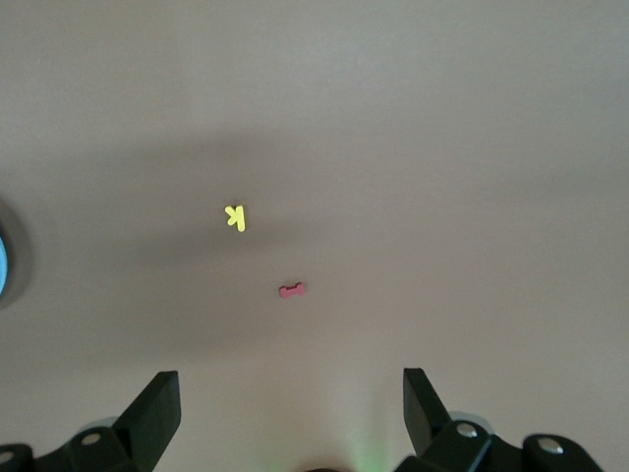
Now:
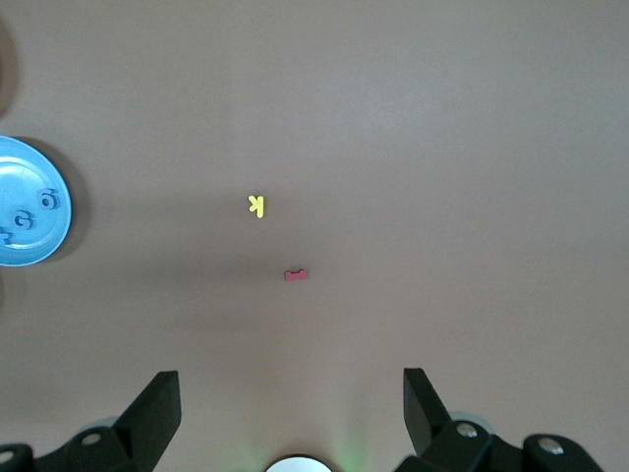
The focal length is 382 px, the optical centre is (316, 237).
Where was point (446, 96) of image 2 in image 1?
[455, 58]
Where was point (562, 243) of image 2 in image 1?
[592, 218]
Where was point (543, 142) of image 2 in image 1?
[572, 103]
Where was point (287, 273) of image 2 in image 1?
[282, 290]
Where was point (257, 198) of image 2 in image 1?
[235, 208]
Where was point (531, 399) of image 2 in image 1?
[557, 383]
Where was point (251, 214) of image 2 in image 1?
[230, 228]
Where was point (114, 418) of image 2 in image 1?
on the gripper
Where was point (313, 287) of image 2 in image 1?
[313, 300]
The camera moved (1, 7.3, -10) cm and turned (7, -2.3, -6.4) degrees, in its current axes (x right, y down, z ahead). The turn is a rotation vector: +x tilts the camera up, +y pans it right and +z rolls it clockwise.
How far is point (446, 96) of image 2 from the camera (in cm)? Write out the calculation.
In image 1: (455, 58)
Lens distortion: small
Corrected for the turn = (455, 58) rotated by (-7, 2.3, 6.4) degrees = (482, 126)
Parallax in x = 482 − 446 = 36 px
Pixels from centre = 482 − 316 = 166 px
Depth = (focal length × move right − pixels from centre × move ahead) / parallax = (382 × 1 − 166 × (-10)) / 36 = (382 − (-1660)) / 36 = 2042 / 36 = 56.7 cm
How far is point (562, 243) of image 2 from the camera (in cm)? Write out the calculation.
In image 1: (592, 218)
Lens distortion: small
Corrected for the turn = (592, 218) rotated by (-7, 2.3, 6.4) degrees = (616, 298)
Parallax in y = 298 − 243 = 55 px
Pixels from centre = 298 − 237 = 61 px
Depth = (focal length × move down − pixels from centre × move ahead) / parallax = (382 × 7.3 − 61 × (-10)) / 55 = (2788.6 − (-610)) / 55 = 3398.6 / 55 = 61.8 cm
